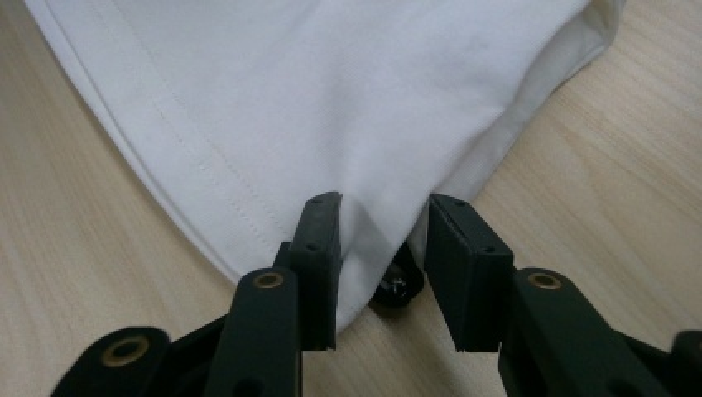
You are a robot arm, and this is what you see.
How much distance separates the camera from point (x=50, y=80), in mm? About 149mm
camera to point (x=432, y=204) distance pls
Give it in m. About 0.091m
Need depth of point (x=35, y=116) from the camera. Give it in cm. About 14.2cm
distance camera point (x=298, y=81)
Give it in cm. About 11.9cm
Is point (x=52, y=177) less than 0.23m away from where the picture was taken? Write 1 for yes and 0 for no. 1
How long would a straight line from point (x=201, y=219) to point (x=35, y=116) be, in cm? About 9.4cm
